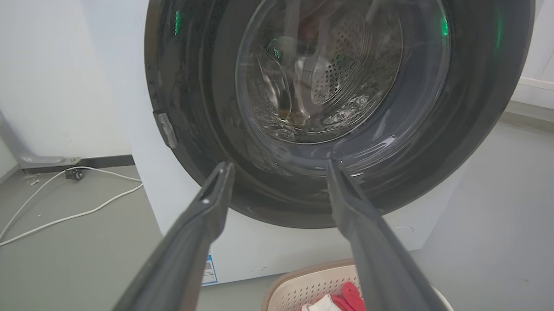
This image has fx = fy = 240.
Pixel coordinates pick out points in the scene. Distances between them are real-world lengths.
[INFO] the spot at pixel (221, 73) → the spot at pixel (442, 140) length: 36.9 cm
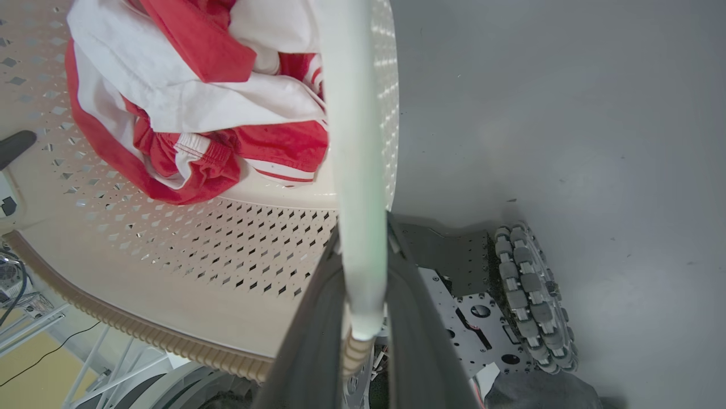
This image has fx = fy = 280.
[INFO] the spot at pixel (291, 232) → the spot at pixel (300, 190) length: 4.4 cm
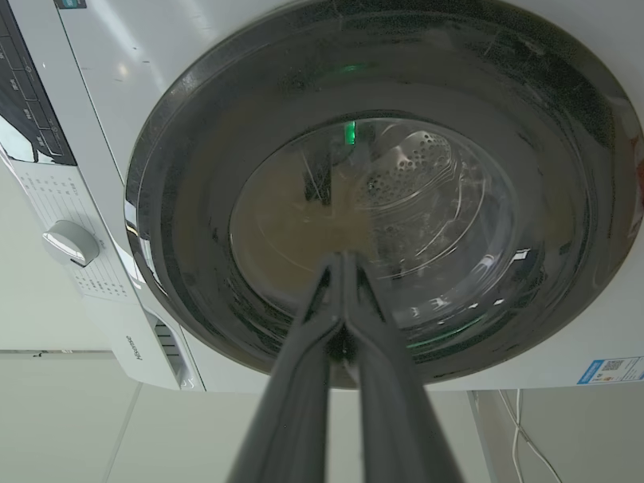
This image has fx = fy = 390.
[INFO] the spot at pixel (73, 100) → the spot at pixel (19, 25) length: 6.8 cm
